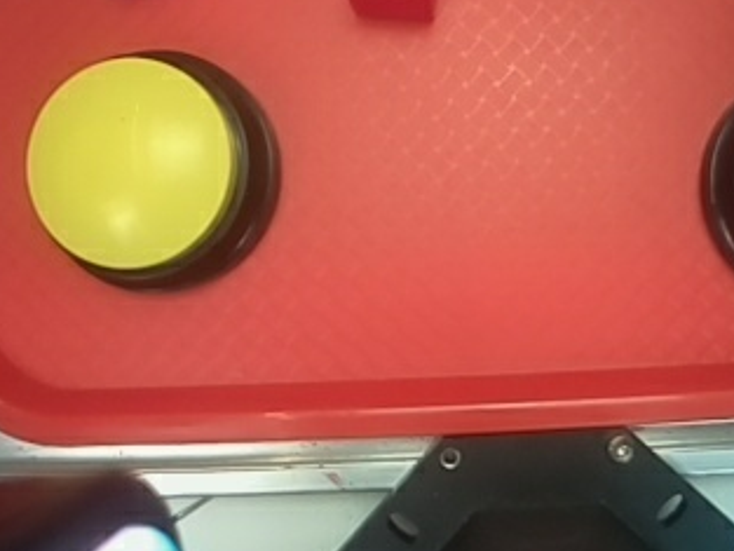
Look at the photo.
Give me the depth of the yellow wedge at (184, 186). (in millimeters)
yellow wedge not found
Give me the range from the camera to the yellow button at (139, 169). (in millimeters)
about 276 millimetres
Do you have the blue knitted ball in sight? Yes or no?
no
Give a pixel on the red tray, and its distance along the optical axis in millimeters.
(474, 348), 291 millimetres
